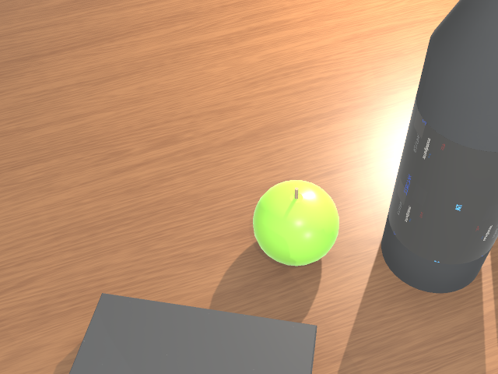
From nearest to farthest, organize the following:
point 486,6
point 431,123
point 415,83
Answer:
1. point 486,6
2. point 431,123
3. point 415,83

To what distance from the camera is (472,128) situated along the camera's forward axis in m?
0.275

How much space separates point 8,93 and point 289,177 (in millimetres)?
326

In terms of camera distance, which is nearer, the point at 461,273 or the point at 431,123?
the point at 431,123

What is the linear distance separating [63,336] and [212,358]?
0.121 m

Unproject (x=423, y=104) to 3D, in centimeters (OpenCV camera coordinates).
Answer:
(9.7, -4.6, 29.7)

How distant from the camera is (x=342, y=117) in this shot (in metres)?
0.524

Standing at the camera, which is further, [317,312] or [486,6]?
[317,312]

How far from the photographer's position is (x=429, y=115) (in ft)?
0.965

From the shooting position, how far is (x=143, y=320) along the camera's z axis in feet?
1.185

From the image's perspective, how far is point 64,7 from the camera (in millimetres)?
684

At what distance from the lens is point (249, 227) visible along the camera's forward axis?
1.456 feet

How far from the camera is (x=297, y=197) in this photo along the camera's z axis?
0.382 metres

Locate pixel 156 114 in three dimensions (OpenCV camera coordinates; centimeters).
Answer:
(-9.4, -7.4, 54.1)

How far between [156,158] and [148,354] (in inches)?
8.16

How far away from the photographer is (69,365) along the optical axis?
0.375 m

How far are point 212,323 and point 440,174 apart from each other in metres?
0.175

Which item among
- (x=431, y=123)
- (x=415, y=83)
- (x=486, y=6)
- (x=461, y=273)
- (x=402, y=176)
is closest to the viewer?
(x=486, y=6)

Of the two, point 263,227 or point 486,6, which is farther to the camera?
point 263,227

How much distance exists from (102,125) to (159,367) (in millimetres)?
277

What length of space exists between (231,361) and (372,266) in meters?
0.139

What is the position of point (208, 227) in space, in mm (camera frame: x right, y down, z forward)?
(-34, 34, 446)

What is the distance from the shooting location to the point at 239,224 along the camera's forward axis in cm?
44.6
